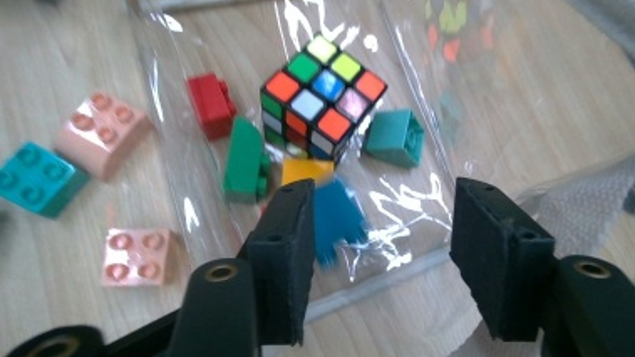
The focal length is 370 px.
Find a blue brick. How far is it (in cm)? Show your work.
Position in the image: (42, 180)
Opposite edges: (26, 209), (53, 155)
Apparent size = √((53 − 26)² + (209 − 155)²) = 60 px
Actual size ≈ 3.2 cm
Distance = focal length × actual size / apparent size = 370 × 3.2 / 60 = 19.7 cm
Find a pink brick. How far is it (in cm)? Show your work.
Position in the image: (108, 126)
Opposite edges: (81, 166), (122, 103)
Apparent size = √((122 − 81)² + (166 − 103)²) = 75 px
Actual size ≈ 4.4 cm
Distance = focal length × actual size / apparent size = 370 × 4.4 / 75 = 21.7 cm
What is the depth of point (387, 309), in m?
0.245
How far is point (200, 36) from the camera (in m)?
0.268
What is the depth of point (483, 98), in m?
0.313
